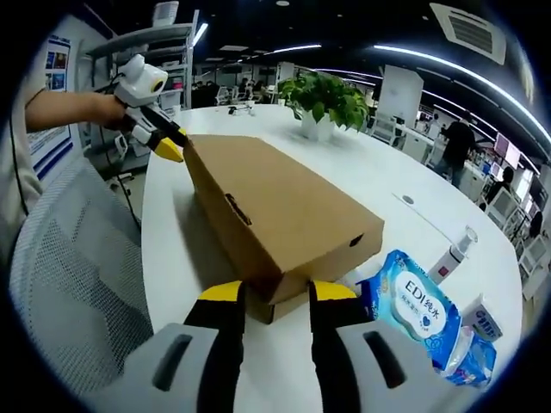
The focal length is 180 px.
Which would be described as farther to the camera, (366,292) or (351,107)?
(351,107)

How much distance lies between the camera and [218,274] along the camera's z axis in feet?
0.695

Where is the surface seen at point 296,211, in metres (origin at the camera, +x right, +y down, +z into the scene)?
(0.016, 0.006, 0.138)

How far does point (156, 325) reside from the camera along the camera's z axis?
0.137 meters

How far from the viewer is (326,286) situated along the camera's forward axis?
0.094 meters

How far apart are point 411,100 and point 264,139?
5.465 meters

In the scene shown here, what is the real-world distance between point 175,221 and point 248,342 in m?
0.224

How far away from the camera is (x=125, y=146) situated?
1481 millimetres

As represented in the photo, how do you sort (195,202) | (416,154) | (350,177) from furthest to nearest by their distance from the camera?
1. (416,154)
2. (350,177)
3. (195,202)

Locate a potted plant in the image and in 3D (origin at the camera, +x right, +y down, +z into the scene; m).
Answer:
[327, 99], at (0.187, -0.380, 0.565)

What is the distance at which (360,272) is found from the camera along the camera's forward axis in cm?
22.8

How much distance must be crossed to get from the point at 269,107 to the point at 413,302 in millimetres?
1707

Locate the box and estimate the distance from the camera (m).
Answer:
(275,206), 0.139 m

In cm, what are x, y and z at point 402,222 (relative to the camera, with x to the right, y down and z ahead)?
(27.9, 4.2, 32.9)

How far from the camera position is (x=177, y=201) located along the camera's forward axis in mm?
318

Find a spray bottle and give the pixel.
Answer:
(456,251)

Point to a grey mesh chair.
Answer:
(69,284)

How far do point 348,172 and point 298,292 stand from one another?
0.452 m

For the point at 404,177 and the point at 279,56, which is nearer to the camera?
the point at 404,177

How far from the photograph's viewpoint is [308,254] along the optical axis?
104 mm

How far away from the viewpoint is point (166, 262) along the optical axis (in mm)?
210
